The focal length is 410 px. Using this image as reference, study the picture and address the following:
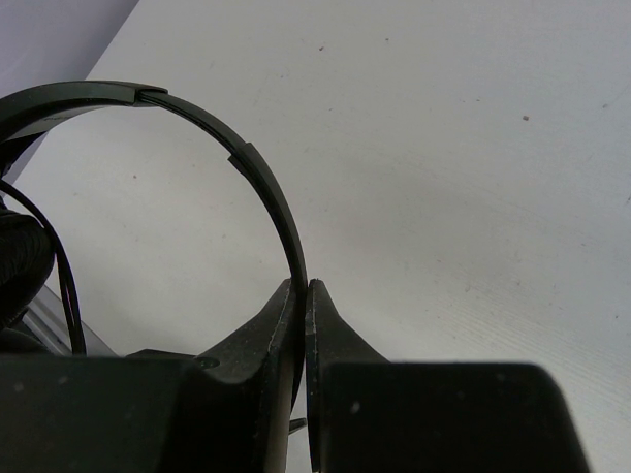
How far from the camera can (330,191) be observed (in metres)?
0.486

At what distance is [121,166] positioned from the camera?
24.82 inches

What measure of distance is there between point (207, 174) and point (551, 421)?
22.34 inches

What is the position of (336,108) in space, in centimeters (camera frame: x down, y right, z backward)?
(-16.4, 2.7, -52.1)

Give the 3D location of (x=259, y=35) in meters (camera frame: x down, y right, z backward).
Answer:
(-0.303, -0.084, -0.614)

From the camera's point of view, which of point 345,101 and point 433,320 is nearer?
point 433,320

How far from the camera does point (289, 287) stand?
132 mm

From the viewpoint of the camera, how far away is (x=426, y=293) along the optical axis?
0.410 meters

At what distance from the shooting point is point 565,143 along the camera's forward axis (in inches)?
16.06

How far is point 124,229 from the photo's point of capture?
586 millimetres

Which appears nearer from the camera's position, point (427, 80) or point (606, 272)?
point (606, 272)

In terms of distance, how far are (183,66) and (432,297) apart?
53.1cm

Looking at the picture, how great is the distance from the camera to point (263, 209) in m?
0.512

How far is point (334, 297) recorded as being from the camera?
1.454 feet

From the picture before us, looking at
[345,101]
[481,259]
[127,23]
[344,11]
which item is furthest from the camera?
[127,23]

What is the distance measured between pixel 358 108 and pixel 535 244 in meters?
0.261

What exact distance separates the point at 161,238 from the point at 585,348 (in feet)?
1.655

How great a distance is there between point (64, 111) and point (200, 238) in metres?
0.415

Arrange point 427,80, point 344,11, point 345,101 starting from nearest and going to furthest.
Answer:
point 427,80, point 345,101, point 344,11

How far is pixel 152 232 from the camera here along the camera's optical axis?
566 millimetres

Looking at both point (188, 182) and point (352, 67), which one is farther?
point (188, 182)

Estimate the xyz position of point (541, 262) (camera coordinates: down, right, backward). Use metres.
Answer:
(0.025, 0.216, -0.381)

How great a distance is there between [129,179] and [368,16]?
0.418 metres
